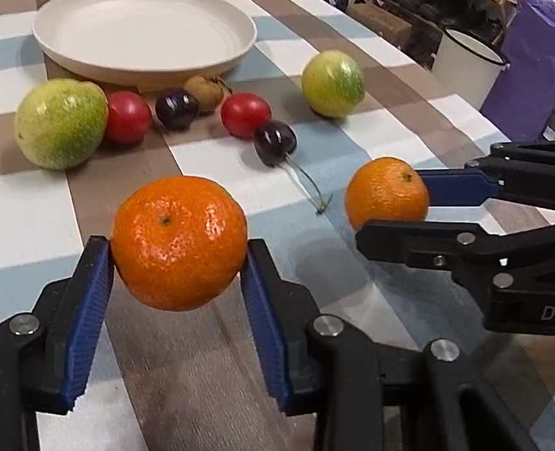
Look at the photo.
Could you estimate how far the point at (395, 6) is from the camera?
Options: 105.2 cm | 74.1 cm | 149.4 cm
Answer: 149.4 cm
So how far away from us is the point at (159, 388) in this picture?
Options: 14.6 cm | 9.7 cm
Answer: 14.6 cm
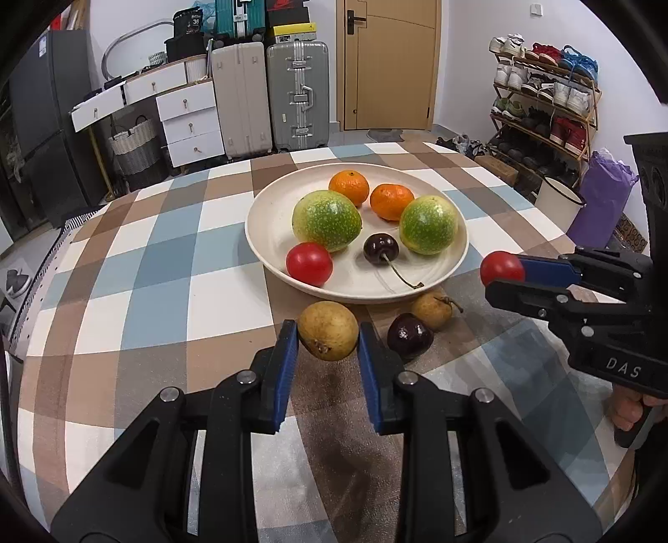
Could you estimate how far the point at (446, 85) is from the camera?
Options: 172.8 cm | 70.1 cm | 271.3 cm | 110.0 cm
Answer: 172.8 cm
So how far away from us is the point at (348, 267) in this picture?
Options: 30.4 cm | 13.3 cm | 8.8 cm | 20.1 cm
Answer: 20.1 cm
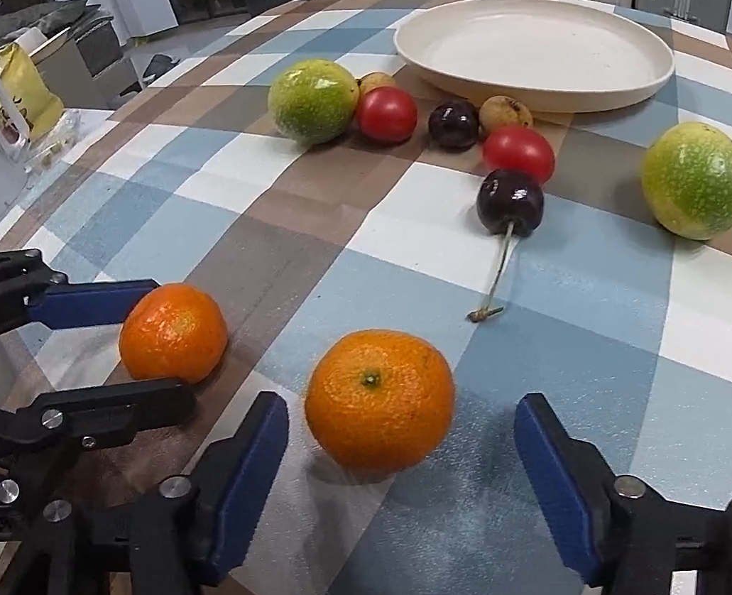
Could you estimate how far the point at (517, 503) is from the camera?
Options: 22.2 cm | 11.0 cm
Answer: 11.0 cm
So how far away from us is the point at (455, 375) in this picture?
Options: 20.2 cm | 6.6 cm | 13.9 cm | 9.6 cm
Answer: 13.9 cm
